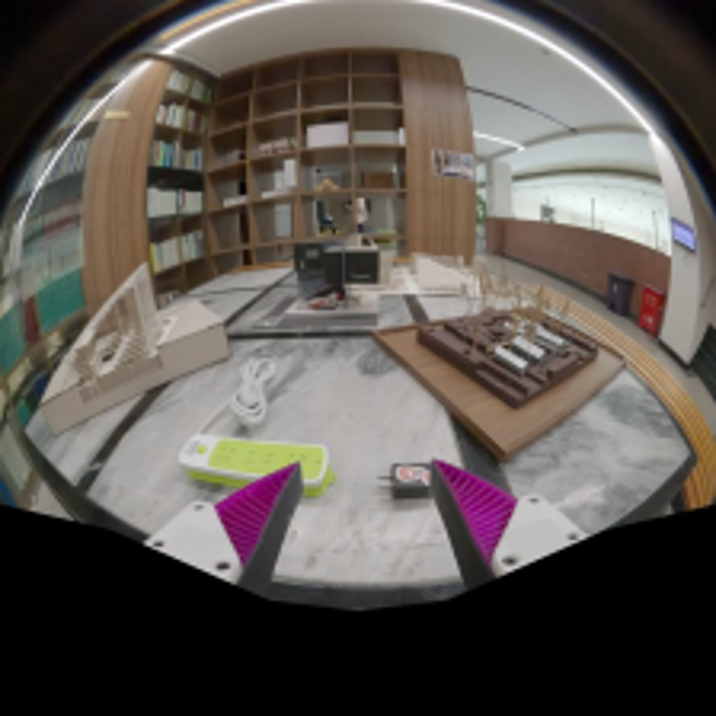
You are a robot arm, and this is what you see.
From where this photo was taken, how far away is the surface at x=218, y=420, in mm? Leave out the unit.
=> 404
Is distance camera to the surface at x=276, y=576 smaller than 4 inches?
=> nope
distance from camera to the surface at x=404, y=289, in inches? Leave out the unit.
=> 42.5
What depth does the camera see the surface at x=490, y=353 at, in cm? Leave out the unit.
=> 50.9
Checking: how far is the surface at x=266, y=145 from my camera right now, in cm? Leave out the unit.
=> 219.4
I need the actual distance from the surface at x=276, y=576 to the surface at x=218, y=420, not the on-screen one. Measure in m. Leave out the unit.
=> 0.279
